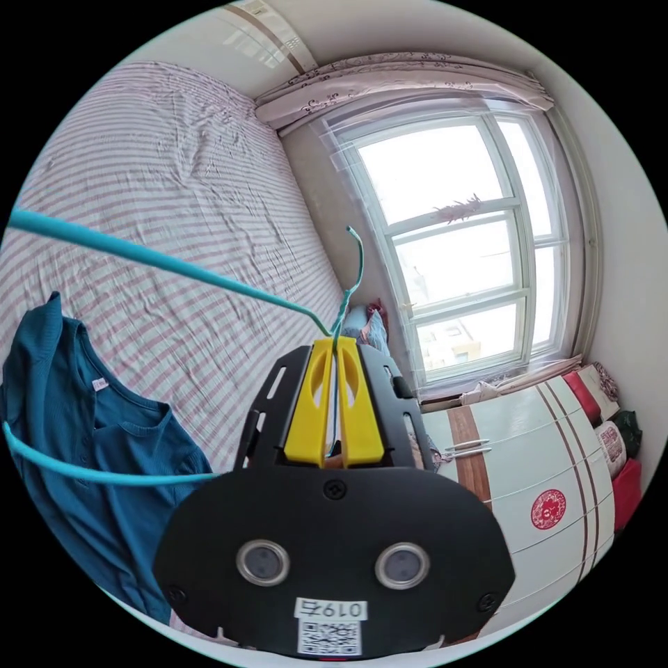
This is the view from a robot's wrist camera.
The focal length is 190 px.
<question>Guess how far the surface at (487, 398) is from the lens. I need it in metres. Roughly is fine. Answer in a sentence.</question>
<answer>The surface at (487, 398) appears at a camera distance of 1.7m.</answer>
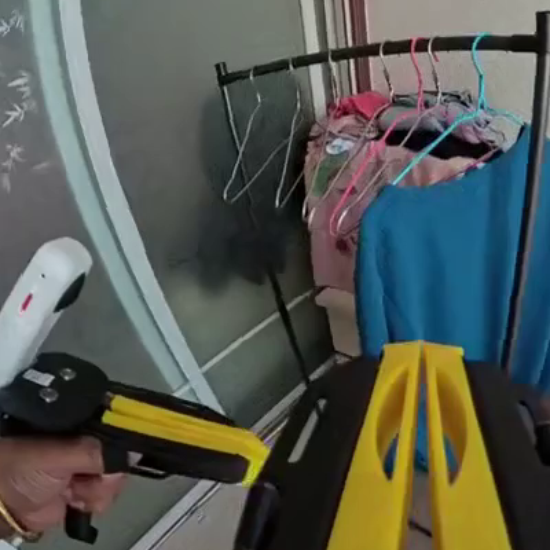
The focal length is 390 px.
<question>Guess how far the surface at (250, 124) is from the lens. I need it in metres. Roughly is fine. Answer in a sentence.</question>
<answer>The surface at (250, 124) appears at a camera distance of 1.3m.</answer>
